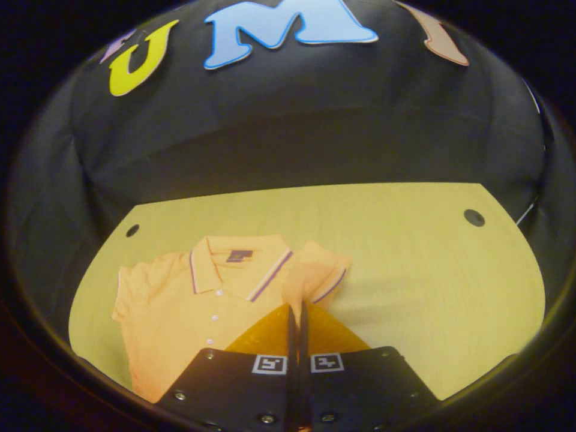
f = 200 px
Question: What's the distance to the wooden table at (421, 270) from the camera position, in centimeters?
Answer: 21

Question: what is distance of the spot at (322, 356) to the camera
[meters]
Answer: 0.07

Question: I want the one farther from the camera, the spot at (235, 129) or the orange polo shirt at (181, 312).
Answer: spot at (235, 129)

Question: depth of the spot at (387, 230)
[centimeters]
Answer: 30

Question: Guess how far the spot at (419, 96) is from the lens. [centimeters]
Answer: 25

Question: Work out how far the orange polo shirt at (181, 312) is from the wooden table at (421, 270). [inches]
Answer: 14

